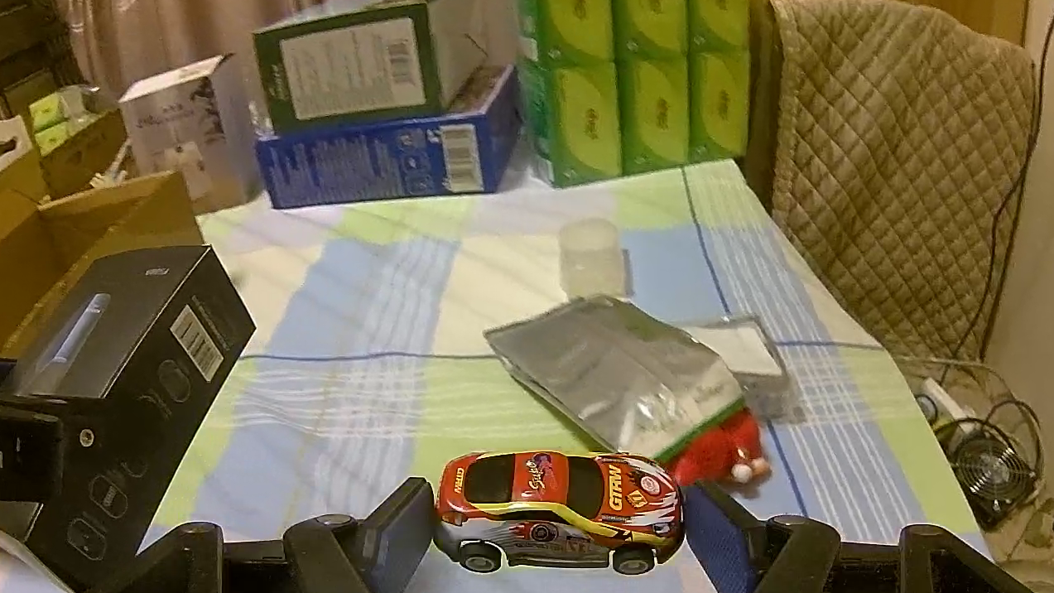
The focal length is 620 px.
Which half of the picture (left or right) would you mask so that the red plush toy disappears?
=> right
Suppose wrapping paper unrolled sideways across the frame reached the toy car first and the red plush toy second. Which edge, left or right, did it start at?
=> left
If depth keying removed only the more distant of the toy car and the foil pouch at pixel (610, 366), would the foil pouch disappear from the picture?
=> yes
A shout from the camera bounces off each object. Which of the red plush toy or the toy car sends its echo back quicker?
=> the toy car
